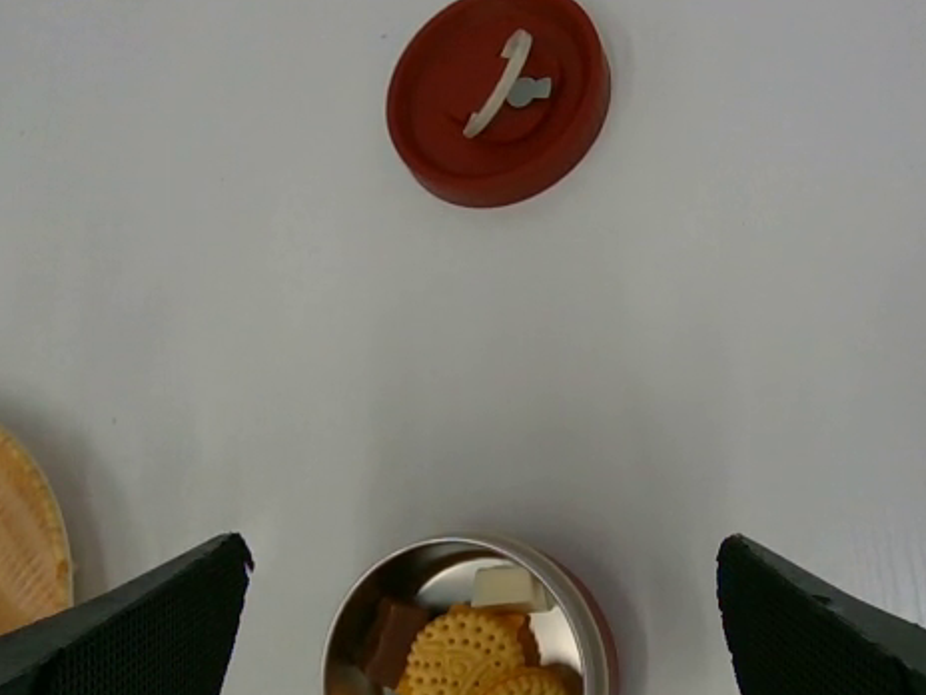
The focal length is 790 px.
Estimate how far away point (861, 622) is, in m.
0.10
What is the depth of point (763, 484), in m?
0.32
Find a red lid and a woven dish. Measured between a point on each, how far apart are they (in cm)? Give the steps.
Red lid: pixel (448, 74), depth: about 39.8 cm
Woven dish: pixel (4, 582), depth: about 44.2 cm
Difference in the image plane: about 37.0 cm
Depth difference = 44.2 - 39.8 = 4.4 cm
Total distance = sqrt(difference in the image plane^2 + depth difference^2) = sqrt(37.0^2 + 4.4^2) = 37.3 cm
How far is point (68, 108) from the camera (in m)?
0.52
